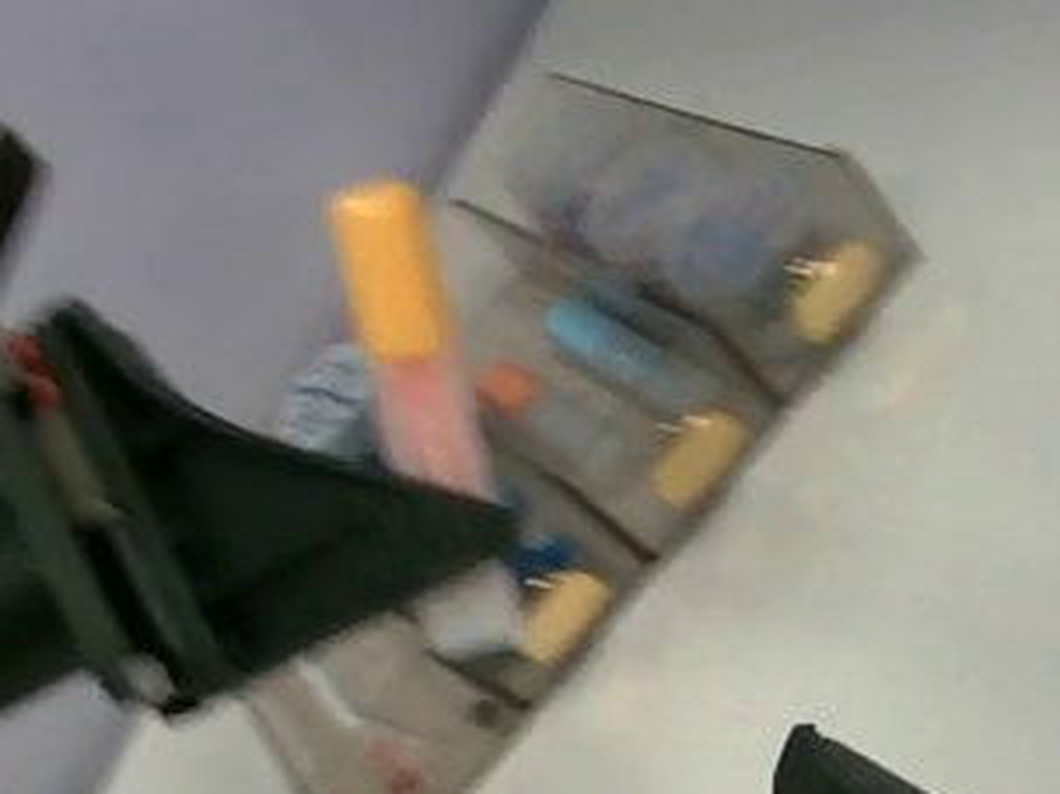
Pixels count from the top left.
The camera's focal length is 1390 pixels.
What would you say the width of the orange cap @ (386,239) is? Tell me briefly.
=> About 23 mm, judging by the image.
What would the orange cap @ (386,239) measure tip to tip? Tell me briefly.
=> around 42 mm
